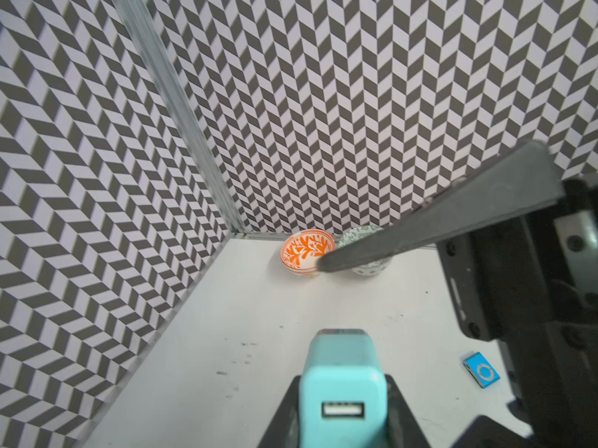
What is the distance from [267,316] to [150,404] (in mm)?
216

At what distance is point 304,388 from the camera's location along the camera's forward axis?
0.072 metres

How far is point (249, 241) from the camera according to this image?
679 millimetres

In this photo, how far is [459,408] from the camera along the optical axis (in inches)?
11.85

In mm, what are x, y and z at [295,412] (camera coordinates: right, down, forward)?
(-1, 52, 72)

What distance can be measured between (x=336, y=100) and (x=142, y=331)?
54.7cm

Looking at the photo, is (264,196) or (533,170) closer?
(533,170)

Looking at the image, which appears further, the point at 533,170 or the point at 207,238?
the point at 207,238

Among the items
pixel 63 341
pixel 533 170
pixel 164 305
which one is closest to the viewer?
pixel 533 170

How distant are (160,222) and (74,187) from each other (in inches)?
5.73

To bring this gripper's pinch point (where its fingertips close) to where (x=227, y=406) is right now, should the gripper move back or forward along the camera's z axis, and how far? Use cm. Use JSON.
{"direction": "forward", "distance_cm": 29.3}

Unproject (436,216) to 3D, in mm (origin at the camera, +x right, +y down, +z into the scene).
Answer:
(44, -2, 75)

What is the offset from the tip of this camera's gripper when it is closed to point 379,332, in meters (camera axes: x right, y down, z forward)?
(0.127, 0.119, 0.316)

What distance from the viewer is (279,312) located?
0.487 metres

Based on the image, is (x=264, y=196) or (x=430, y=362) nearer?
(x=430, y=362)

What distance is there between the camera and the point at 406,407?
0.069 meters

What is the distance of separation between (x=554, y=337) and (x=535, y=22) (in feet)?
1.487

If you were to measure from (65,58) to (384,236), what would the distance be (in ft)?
1.727

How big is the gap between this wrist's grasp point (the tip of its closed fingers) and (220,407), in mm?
384

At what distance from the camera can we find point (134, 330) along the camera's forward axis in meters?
0.496

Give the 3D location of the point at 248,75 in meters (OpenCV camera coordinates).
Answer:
(-0.087, -0.254, 0.496)

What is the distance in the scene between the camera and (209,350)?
1.530 feet

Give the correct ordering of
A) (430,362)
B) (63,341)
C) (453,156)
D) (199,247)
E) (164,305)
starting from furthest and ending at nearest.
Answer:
(199,247) → (164,305) → (453,156) → (63,341) → (430,362)

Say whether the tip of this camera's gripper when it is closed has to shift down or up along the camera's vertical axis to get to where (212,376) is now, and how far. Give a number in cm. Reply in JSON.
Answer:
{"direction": "down", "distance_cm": 18.4}

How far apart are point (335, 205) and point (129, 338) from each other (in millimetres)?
478

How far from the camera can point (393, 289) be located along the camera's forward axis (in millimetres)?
462

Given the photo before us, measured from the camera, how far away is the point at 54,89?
0.401 m
